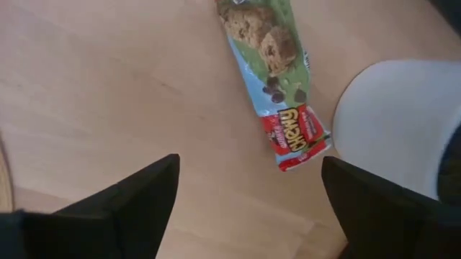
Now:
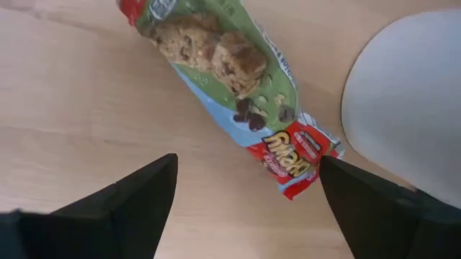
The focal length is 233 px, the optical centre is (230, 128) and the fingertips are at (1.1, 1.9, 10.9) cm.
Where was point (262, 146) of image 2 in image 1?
[275, 118]
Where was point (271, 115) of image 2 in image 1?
[289, 95]
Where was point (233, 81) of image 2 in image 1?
[271, 61]
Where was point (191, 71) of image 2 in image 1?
[243, 46]
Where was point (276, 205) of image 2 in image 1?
[267, 178]
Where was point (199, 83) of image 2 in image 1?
[245, 56]
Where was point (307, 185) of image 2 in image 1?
[299, 162]
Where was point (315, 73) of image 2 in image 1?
[323, 80]
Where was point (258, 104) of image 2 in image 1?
[282, 84]
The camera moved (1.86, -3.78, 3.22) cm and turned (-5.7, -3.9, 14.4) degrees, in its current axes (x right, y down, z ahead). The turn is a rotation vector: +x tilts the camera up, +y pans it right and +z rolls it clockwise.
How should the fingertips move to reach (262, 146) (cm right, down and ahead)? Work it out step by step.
Same point in image 1: (275, 118)
Lens distortion: small
Without the rotation = (275, 118) rotated by (5.7, 3.9, -14.4) degrees = (285, 81)
Parallax in y = 81 - 146 = -65 px
Pixels from centre = 81 - 128 = -47 px
Depth = (focal length · move down - pixels from centre · move ahead) / parallax = (233 · (-3.78) - (-47) · 3.22) / (-65) = (-880.74 - (-151.34)) / (-65) = -729.4 / (-65) = 11.2 cm
Right of the camera = (x - centre x) · depth / focal length = (262 - 230) · 11.2 / 233 = 1.5 cm
Down from the camera = (y - centre y) · depth / focal length = (146 - 128) · 11.2 / 233 = 0.9 cm
From the fingertips = (right, down, depth) - fingertips = (1.5, 0.9, 11.2) - (1.1, 1.9, 10.9) = (0.4, -1.0, 0.3) cm
Would closing now pinch that exact spot? maybe
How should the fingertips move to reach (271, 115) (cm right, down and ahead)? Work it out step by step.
Same point in image 1: (289, 95)
Lens distortion: small
Without the rotation = (289, 95) rotated by (5.7, 3.9, -14.4) degrees = (294, 54)
Parallax in y = 54 - 115 = -61 px
Pixels from centre = 54 - 128 = -74 px
Depth = (focal length · move down - pixels from centre · move ahead) / parallax = (233 · (-3.78) - (-74) · 3.22) / (-61) = (-880.74 - (-238.28)) / (-61) = -642.46 / (-61) = 10.5 cm
Right of the camera = (x - centre x) · depth / focal length = (271 - 230) · 10.5 / 233 = 1.8 cm
Down from the camera = (y - centre y) · depth / focal length = (115 - 128) · 10.5 / 233 = -0.6 cm
From the fingertips = (right, down, depth) - fingertips = (1.8, -0.6, 10.5) - (1.1, 1.9, 10.9) = (0.7, -2.5, -0.4) cm
Would closing now pinch that exact spot? no
